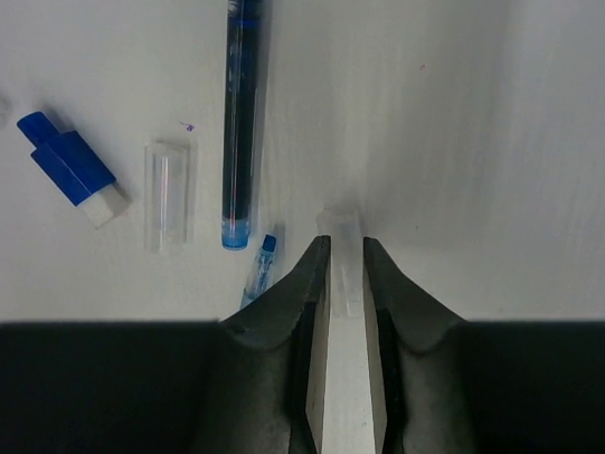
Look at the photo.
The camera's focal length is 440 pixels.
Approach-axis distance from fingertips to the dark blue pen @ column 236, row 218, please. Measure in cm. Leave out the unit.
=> 0.9
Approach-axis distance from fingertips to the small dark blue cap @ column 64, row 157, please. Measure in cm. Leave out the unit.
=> 2.3
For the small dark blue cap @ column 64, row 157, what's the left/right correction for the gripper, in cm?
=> 9.6 left
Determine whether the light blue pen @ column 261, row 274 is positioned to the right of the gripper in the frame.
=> No.
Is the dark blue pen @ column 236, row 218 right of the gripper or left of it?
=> left
